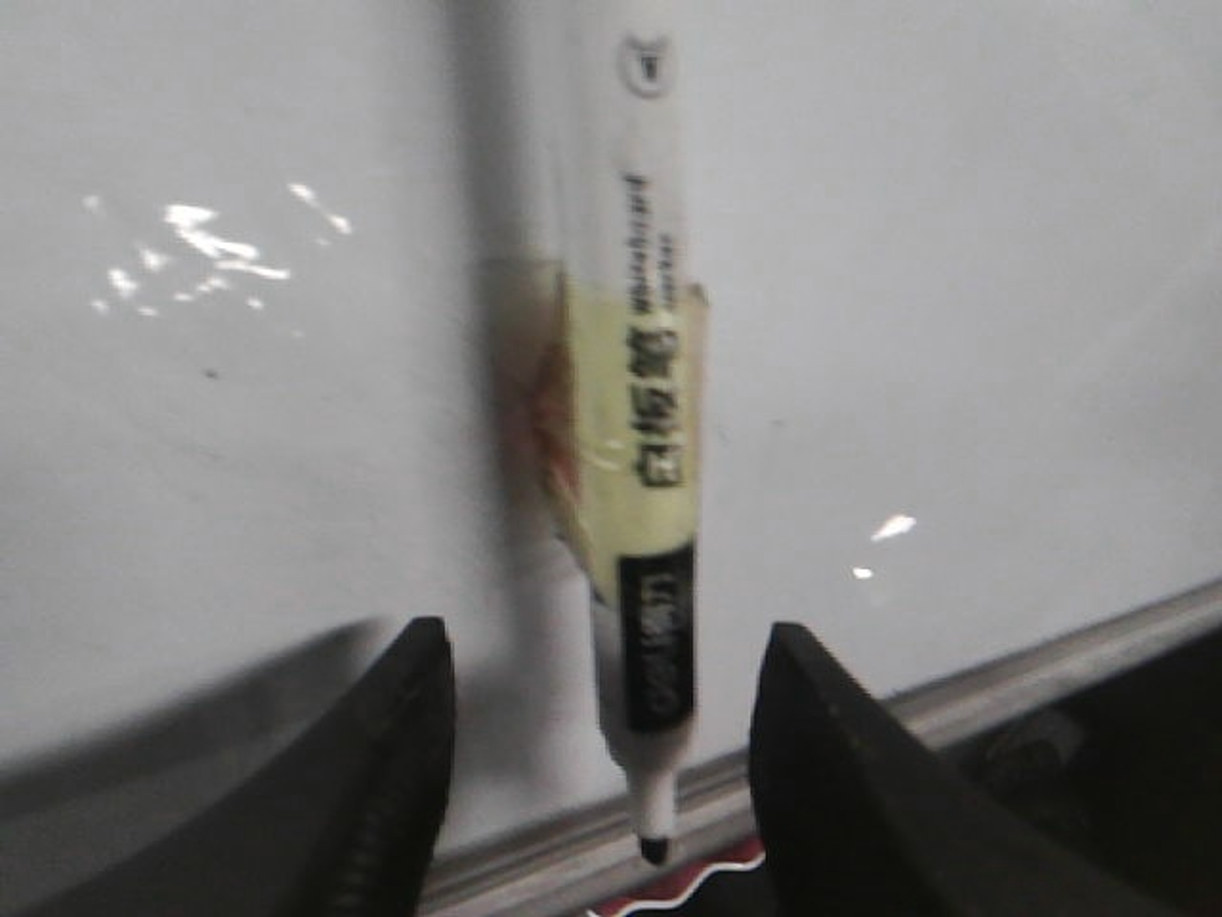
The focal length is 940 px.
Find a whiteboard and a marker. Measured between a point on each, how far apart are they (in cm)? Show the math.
Whiteboard: pixel (281, 237), depth ≈ 10.7 cm
Marker: pixel (625, 491), depth ≈ 11.8 cm
Gap in the image plane ≈ 4.9 cm
Depth gap = 11.8 − 10.7 = 1.1 cm
Total distance = √(gap in the image plane² + depth gap²) = √(4.9² + 1.1²) = 5.0 cm
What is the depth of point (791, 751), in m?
0.103
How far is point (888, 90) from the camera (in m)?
0.158
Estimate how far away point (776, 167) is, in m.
0.149
